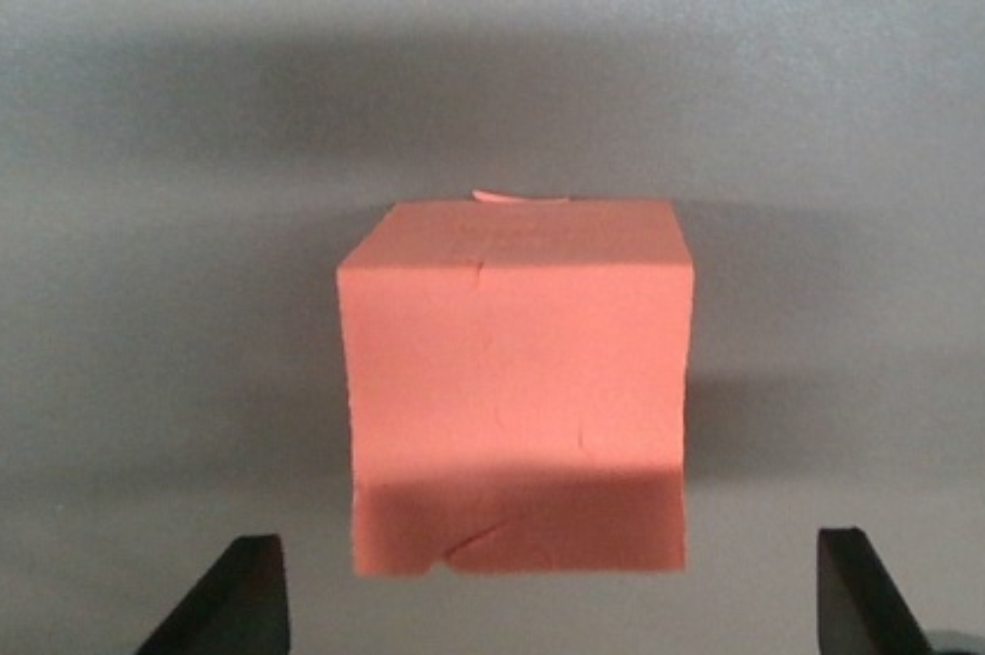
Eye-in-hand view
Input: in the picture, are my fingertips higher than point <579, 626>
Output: yes
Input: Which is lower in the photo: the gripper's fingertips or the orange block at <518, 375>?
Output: the gripper's fingertips
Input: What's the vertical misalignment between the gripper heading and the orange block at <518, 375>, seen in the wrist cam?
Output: up: 33 millimeters
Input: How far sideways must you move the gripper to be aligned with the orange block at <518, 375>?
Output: left: 6 millimeters
